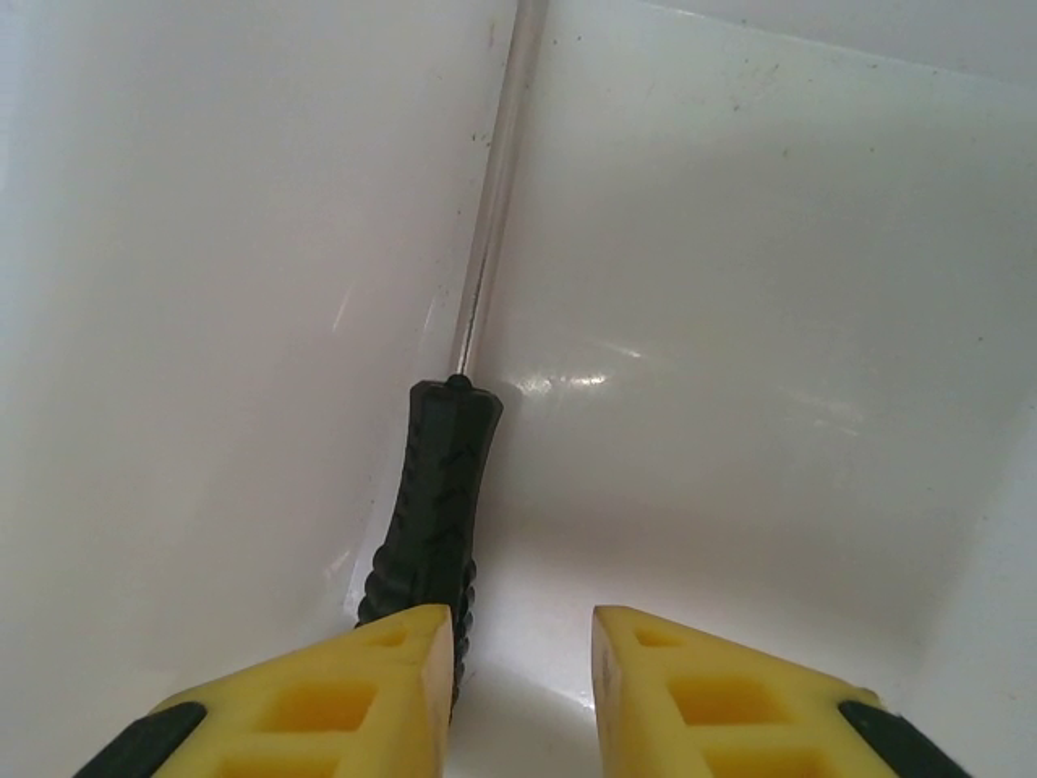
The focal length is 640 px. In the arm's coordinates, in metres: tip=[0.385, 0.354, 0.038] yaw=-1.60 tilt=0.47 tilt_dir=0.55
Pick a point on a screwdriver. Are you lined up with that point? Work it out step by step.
Screwdriver: at (423, 559)
Going straight down, the gripper lands at: (557, 581)
Error right in the image ≈ -0.019 m
Error up in the image ≈ 0.007 m
Image right, in the arm's axes = (cos(yaw), sin(yaw)) = (cos(-1.60), sin(-1.60)) = (-0.029, -1.000)
Image up, in the arm's axes = (-sin(yaw), cos(yaw)) = (1.000, -0.029)
Move = error right × image right + error up × image up = -0.019 × (-0.029, -1.000) + 0.007 × (1.000, -0.029) = (0.008, 0.019) m
New position = tip + move = (0.385, 0.354) + (0.008, 0.019) = (0.393, 0.373) m
Length of the move = √(0.008² + 0.019²) = 0.021 m
Lined up (within 0.02 m)? 0.021 ≥ 0.02, so no
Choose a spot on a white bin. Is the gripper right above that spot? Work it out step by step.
White bin: at (762, 365)
Going straight down, the gripper lands at: (557, 581)
Error right in the image ≈ 0.035 m
Error up in the image ≈ 0.040 m
Image right, in the arm's axes = (cos(yaw), sin(yaw)) = (cos(-1.60), sin(-1.60)) = (-0.029, -1.000)
Image up, in the arm's axes = (-sin(yaw), cos(yaw)) = (1.000, -0.029)
Move = error right × image right + error up × image up = 0.035 × (-0.029, -1.000) + 0.040 × (1.000, -0.029) = (0.039, -0.036) m
New position = tip + move = (0.385, 0.354) + (0.039, -0.036) = (0.424, 0.318) m
Length of the move = √(0.039² + (-0.036)²) = 0.053 m
Lined up (within 0.02 m)? 0.053 ≥ 0.02, so no
